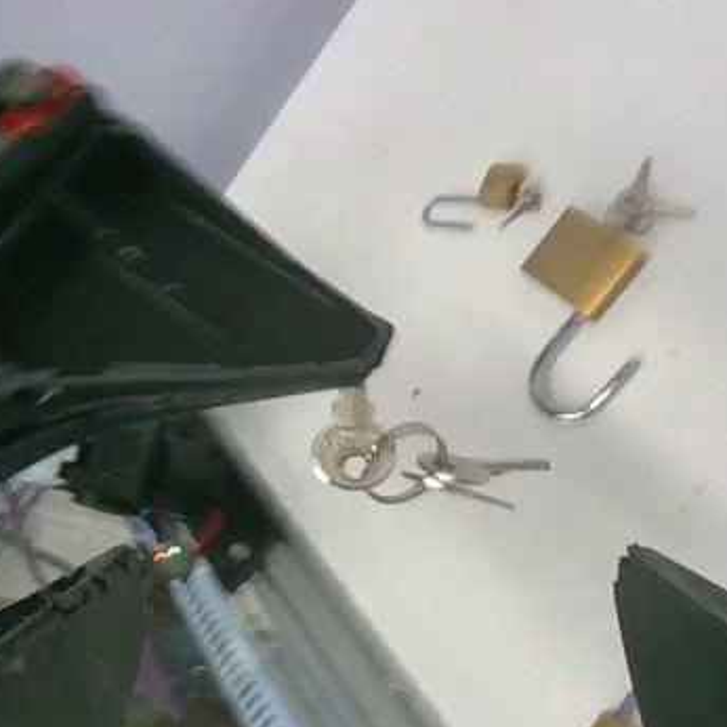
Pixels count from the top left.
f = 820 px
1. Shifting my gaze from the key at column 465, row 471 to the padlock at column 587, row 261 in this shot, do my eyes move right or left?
Right
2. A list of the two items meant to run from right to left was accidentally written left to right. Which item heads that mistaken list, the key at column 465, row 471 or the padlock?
The key
